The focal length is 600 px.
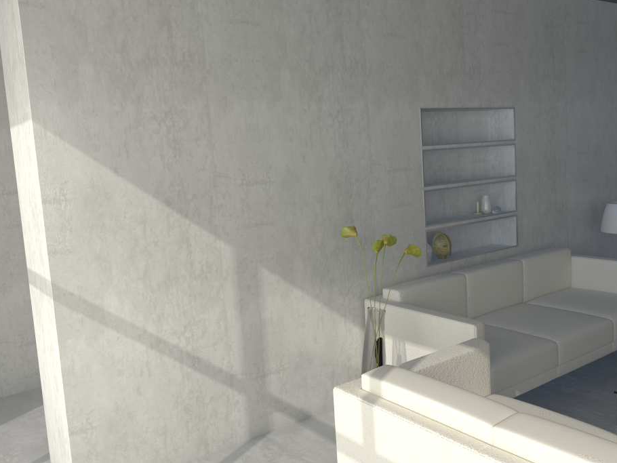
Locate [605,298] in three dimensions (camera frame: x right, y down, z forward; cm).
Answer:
(193, 44, 391)

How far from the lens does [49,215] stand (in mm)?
2478

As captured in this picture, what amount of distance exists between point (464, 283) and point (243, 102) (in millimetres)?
1728

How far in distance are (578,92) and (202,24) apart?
125 inches

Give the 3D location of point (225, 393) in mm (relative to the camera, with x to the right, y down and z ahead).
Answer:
(-415, 809, 3012)

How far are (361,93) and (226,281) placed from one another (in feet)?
4.31

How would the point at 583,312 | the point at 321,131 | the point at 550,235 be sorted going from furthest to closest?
the point at 550,235, the point at 583,312, the point at 321,131

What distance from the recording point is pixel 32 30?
239cm

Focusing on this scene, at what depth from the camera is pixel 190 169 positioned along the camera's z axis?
2.83 m

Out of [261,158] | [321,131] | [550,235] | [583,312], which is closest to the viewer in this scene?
[261,158]

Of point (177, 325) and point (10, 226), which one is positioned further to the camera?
point (10, 226)

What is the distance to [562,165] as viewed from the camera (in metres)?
4.58

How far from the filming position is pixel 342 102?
3315 mm

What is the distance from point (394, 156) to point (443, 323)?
1.09 meters

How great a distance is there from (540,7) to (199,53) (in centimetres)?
275

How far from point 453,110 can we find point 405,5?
87 centimetres

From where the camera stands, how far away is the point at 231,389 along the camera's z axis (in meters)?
3.03

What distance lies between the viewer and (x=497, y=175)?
14.3ft

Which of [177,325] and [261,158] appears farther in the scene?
[261,158]

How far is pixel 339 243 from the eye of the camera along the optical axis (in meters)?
3.37

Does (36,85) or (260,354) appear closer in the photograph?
(36,85)

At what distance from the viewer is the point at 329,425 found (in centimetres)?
321

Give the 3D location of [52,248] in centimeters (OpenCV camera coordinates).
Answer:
(-106, 7, 249)
